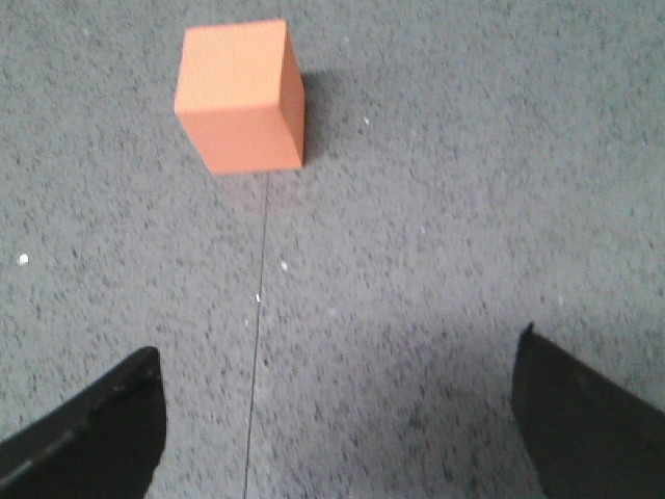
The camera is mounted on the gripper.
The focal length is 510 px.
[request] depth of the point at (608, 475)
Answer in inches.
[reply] 3 inches
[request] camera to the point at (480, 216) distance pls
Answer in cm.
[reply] 30 centimetres
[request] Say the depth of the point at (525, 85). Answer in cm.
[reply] 34 centimetres
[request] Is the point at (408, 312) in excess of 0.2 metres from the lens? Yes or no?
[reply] yes
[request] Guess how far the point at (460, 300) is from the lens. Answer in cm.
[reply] 28 centimetres
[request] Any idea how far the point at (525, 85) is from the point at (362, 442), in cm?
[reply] 24 centimetres
